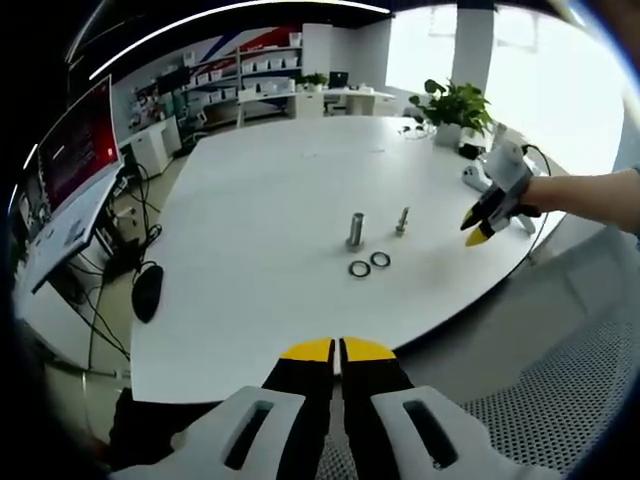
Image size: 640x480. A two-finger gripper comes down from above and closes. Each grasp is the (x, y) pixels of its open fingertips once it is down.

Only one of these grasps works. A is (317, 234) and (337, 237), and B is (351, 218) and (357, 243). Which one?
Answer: B

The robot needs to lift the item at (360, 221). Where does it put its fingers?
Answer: [[346, 228], [366, 232]]

